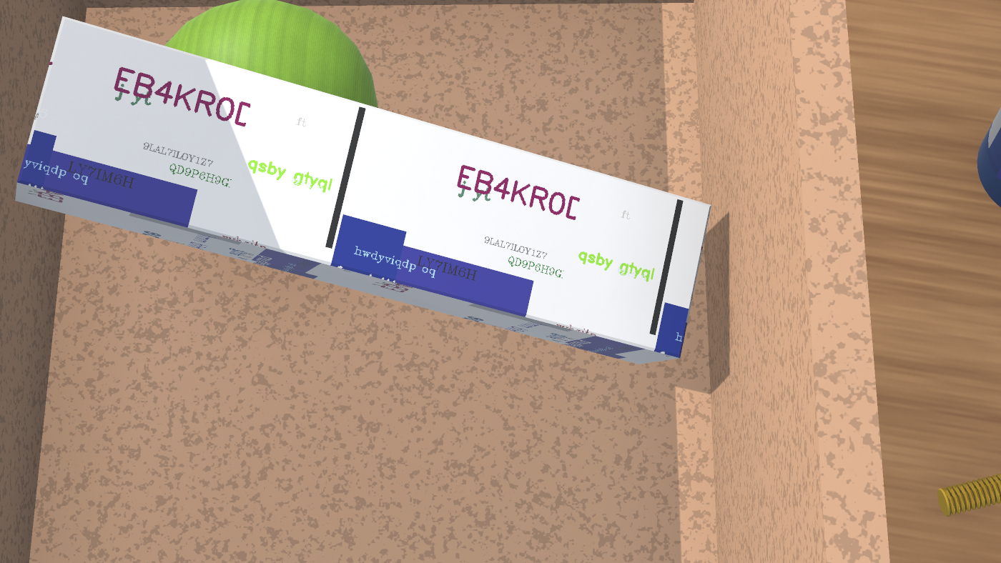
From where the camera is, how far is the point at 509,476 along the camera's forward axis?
0.589 m

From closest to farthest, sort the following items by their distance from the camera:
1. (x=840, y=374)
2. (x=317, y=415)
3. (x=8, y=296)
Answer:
1. (x=840, y=374)
2. (x=8, y=296)
3. (x=317, y=415)

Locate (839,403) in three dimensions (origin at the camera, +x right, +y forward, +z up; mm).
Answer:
(73, 370, -26)

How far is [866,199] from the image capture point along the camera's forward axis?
2.056ft

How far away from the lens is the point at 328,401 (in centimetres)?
60.0

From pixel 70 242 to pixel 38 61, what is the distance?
0.069m

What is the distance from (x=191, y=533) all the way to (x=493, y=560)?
104mm

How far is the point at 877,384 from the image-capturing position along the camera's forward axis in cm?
60.1

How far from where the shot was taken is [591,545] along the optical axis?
0.580 m

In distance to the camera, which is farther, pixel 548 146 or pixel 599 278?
pixel 548 146

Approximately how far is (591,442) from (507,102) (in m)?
0.135

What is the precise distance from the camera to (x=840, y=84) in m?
0.398

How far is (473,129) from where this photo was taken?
63.7cm

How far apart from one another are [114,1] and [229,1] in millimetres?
45

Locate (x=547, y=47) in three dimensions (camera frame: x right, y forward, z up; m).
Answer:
(0.018, 0.649, 0.089)

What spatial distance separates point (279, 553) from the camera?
581 millimetres

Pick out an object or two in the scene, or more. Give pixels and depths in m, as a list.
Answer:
- box [359, 196]: 0.500 m

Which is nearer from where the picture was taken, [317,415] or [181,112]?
[181,112]
